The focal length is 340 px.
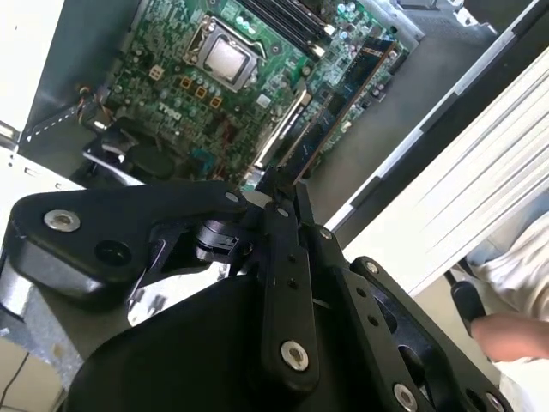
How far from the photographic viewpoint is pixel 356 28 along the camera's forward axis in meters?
0.343

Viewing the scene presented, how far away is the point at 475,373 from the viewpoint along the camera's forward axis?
8.4 centimetres

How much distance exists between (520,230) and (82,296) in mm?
974

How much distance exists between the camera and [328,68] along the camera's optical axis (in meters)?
0.362

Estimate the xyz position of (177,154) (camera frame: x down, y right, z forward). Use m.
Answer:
(-0.052, -0.098, 0.345)

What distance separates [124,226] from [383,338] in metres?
0.063

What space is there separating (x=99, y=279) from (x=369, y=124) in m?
0.338

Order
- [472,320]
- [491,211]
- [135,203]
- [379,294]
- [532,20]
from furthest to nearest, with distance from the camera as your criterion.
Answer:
[472,320] > [491,211] > [532,20] > [379,294] > [135,203]

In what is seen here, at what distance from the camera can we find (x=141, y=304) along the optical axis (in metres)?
0.551

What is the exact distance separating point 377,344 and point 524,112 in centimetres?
45.8

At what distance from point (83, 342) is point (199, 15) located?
0.348 metres

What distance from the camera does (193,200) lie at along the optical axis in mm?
100

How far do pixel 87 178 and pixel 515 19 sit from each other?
0.318 metres

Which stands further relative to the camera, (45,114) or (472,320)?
(472,320)

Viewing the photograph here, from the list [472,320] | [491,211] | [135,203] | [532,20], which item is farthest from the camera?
[472,320]

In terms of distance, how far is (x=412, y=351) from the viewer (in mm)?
95

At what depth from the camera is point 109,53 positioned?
0.335m

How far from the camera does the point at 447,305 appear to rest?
1.709 m

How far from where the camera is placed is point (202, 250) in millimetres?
104

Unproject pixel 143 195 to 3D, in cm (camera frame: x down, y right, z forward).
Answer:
(-0.3, -3.4, 8.9)

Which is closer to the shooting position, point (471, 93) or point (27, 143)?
point (471, 93)

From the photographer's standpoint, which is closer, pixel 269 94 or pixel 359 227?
pixel 359 227

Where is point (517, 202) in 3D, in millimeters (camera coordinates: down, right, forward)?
(-3, 352, 485)
